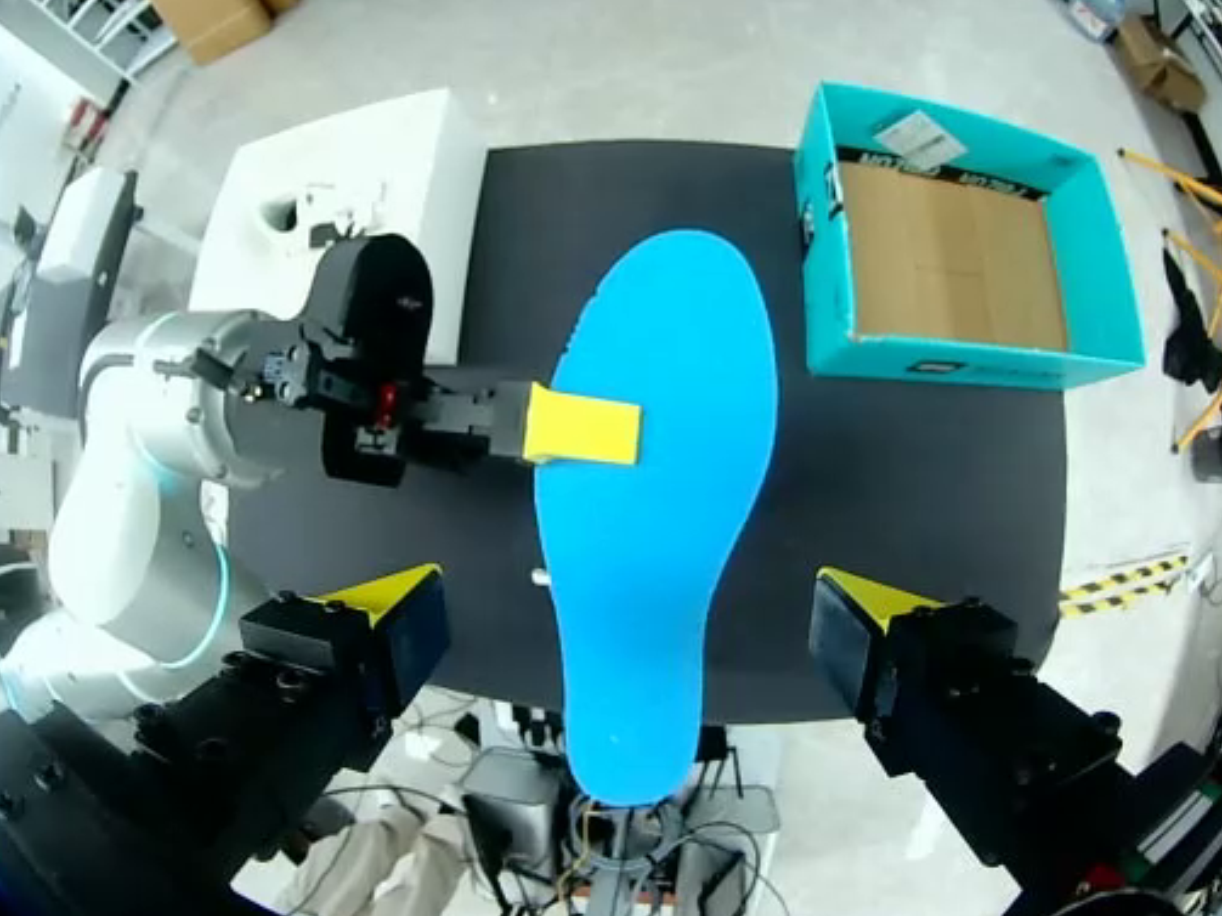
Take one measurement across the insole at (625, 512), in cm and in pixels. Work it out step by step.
Physical span ≈ 7.8 cm
Endpoints: (536, 496), (739, 534)
Span in pixels = √((739 - 536)² + (534 - 496)²) = 207 px
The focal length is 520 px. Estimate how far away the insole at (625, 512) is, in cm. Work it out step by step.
Depth = focal length × physical span / span in pixels = 520 × 7.8 / 207 = 19.6 cm
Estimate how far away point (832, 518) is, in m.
0.525
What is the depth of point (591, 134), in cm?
151.6
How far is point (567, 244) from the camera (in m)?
0.600
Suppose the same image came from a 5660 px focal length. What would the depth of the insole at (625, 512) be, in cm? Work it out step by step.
Depth = focal length × physical span / span in pixels = 5660 × 7.8 / 207 = 213.3 cm
